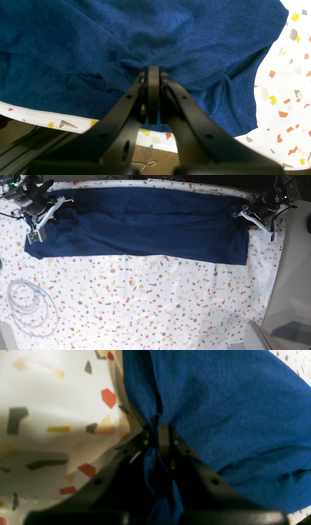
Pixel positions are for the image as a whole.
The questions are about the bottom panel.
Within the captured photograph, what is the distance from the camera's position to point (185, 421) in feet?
0.40

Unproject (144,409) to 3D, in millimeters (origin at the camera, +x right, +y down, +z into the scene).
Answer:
(-10, -23, 105)

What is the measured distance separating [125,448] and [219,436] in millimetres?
93

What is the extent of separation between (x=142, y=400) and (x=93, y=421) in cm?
4.0

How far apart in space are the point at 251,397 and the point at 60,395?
0.17 metres

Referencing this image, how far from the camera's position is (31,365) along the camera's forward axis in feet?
0.28

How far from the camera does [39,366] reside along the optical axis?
0.09 meters

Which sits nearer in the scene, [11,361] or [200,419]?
[11,361]

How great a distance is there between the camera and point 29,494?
0.09 metres

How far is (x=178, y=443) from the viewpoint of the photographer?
0.09 m

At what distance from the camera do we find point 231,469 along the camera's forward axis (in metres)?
0.14

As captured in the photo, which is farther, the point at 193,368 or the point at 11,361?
the point at 193,368

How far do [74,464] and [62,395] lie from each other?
0.05 m

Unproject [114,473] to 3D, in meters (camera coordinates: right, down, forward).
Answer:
(-0.022, 0.018, 0.067)

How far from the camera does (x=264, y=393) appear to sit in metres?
0.14

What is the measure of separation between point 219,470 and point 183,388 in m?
0.09

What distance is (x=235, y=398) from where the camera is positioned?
134 millimetres

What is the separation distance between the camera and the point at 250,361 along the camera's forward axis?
0.439 ft

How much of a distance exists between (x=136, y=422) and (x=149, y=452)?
0.03 m

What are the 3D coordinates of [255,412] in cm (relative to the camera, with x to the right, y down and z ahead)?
(10.6, -2.9, 14.3)
